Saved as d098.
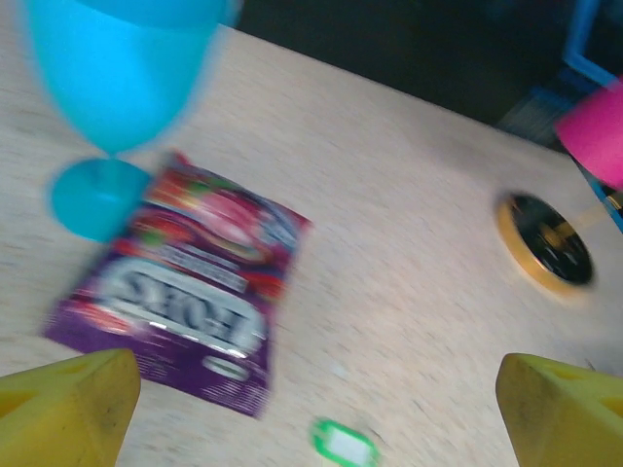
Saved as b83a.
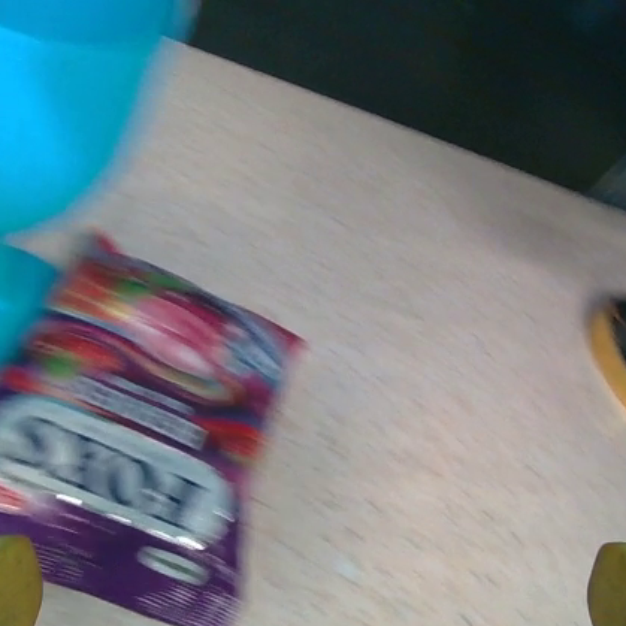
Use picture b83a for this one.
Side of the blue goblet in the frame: left.
